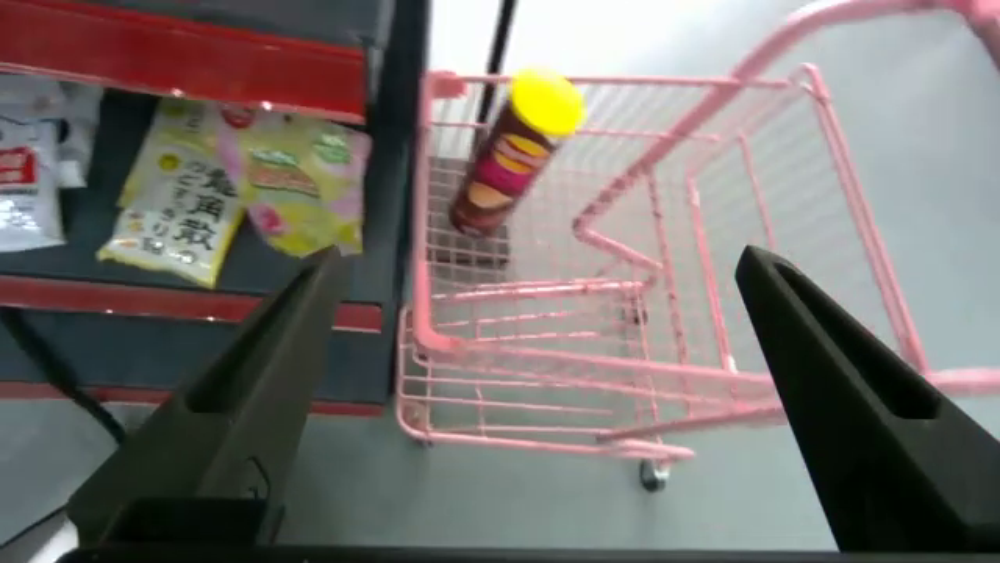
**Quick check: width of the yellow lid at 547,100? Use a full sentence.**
Width-wise, the yellow lid at 547,100 comes in at 6.4cm.

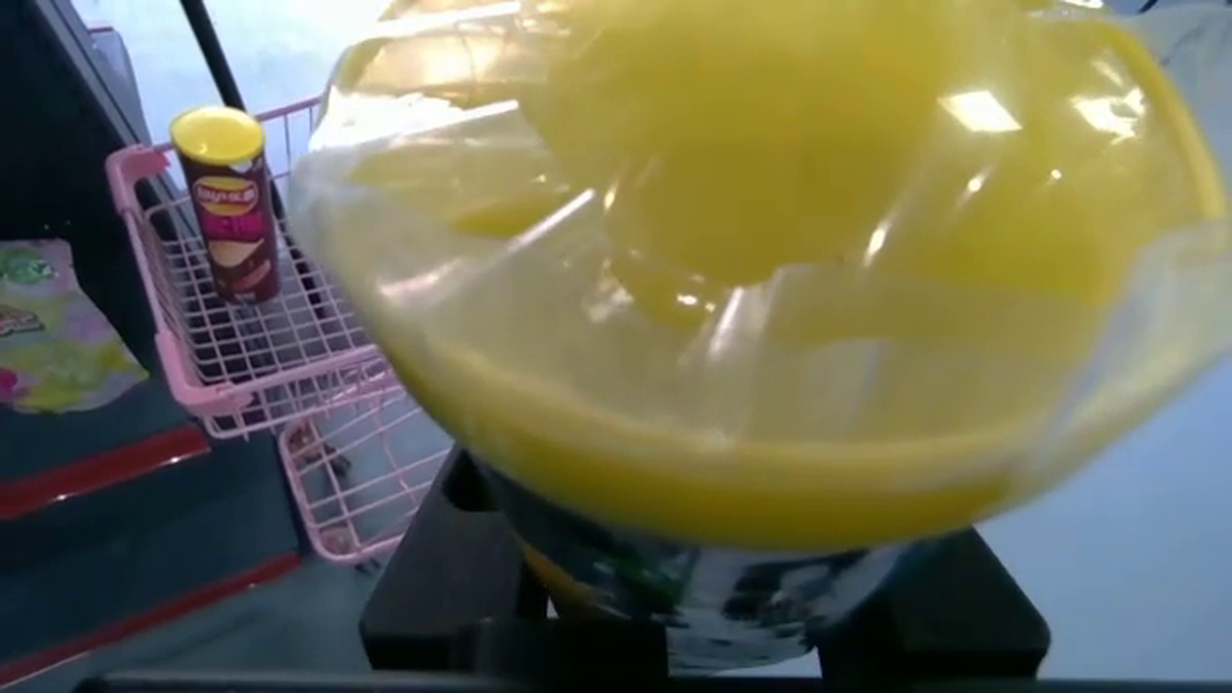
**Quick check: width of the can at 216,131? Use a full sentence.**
Width-wise, the can at 216,131 comes in at 6.7cm.

